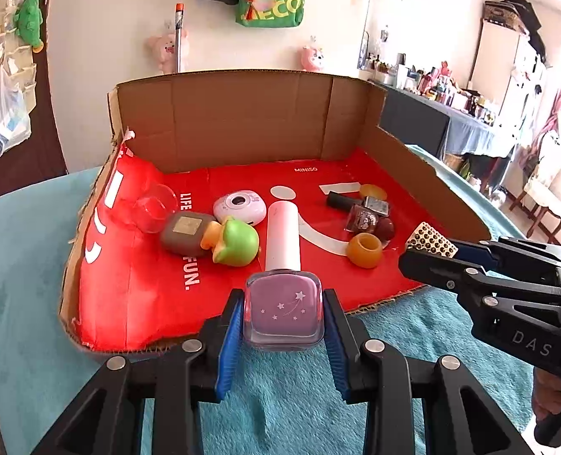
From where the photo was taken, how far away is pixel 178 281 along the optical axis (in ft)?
0.670

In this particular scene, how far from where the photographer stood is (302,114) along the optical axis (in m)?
0.335

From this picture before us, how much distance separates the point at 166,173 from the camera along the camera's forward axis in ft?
1.075

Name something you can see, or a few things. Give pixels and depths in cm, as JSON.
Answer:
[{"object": "cylinder", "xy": [432, 242], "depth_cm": 13.9}, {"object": "lilac nail polish bottle", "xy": [283, 313], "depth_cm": 10.4}]

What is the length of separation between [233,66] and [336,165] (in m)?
1.080

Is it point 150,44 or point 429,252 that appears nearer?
point 429,252

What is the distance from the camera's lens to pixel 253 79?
0.282 meters

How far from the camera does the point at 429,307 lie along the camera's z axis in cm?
21.1

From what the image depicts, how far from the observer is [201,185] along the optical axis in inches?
12.35

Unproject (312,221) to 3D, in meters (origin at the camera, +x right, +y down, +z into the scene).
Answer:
(0.035, -0.007, 0.282)

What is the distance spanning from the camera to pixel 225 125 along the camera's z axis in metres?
0.315

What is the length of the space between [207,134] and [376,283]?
0.888 ft

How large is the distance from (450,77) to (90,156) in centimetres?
258.1

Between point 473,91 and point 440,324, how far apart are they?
2.269m

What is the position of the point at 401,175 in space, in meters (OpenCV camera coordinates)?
(0.162, -0.071, 0.317)

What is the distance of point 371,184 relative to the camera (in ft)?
1.085

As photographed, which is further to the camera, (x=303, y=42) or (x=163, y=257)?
(x=303, y=42)

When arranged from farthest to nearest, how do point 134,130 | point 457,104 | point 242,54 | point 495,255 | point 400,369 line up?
point 457,104
point 242,54
point 134,130
point 495,255
point 400,369
